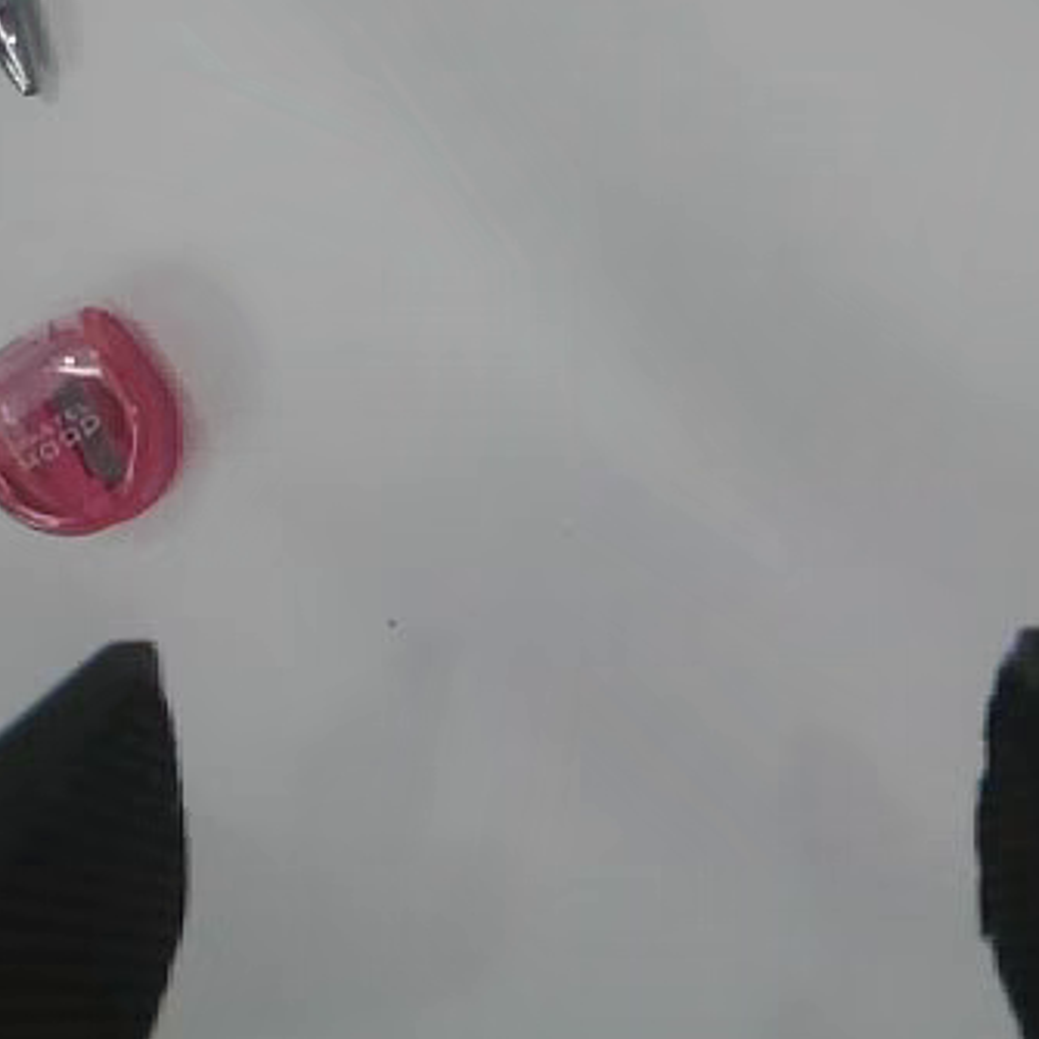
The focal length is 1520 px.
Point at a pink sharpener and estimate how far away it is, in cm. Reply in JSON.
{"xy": [69, 423], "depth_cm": 29.1}
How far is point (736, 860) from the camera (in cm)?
30.4
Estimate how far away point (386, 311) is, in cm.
30.4
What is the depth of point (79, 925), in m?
0.095
